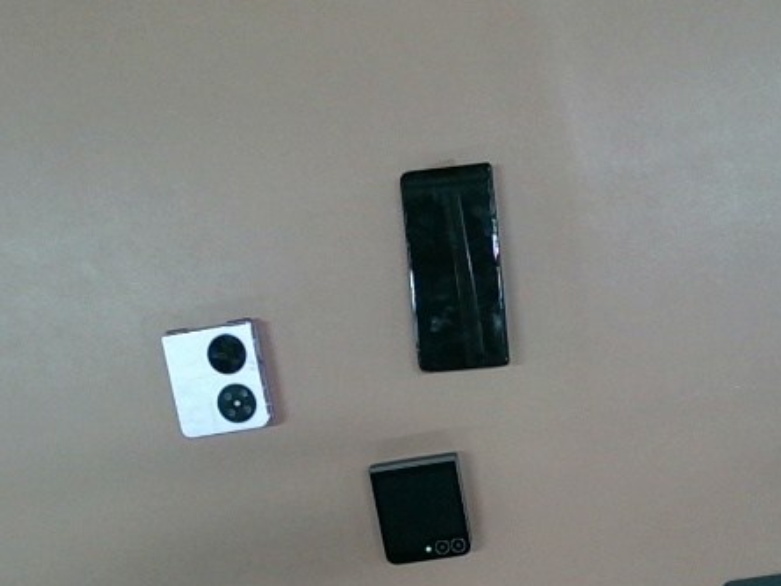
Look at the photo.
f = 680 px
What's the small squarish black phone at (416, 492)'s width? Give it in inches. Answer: 2.8 in
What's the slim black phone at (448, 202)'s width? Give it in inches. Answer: 2.8 in
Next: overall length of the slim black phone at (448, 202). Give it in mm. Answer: 153 mm
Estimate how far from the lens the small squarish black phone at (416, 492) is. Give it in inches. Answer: 21.5 in
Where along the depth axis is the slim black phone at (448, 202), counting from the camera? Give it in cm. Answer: 51.8 cm
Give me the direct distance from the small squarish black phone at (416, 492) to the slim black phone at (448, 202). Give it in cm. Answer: 22.8 cm
